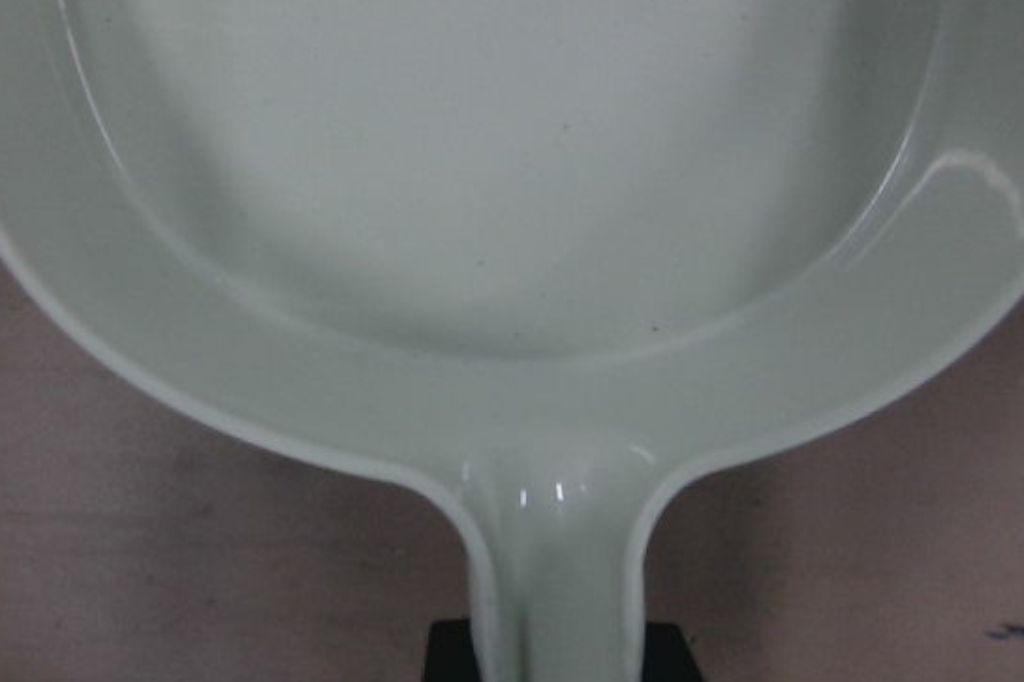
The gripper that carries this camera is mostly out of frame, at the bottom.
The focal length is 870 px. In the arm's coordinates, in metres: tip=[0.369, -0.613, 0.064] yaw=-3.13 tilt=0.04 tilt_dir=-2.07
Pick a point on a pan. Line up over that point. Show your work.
Pan: pixel (532, 220)
Spot straight below the gripper: (556, 677)
Error right in the picture ≈ 0.000 m
Error up in the picture ≈ 0.087 m
Picture right, in the arm's axes = (cos(yaw), sin(yaw)) = (cos(-3.13), sin(-3.13)) = (-1.000, -0.012)
Picture up, in the arm's axes = (-sin(yaw), cos(yaw)) = (0.012, -1.000)
Move = error right × picture right + error up × picture up = 0.000 × (-1.000, -0.012) + 0.087 × (0.012, -1.000) = (0.001, -0.087) m
New position = tip + move = (0.369, -0.613) + (0.001, -0.087) = (0.370, -0.700) m
Length of the move = √(0.001² + (-0.087)²) = 0.087 m
Lined up already (within 0.02 m)? 0.087 ≥ 0.02, so no
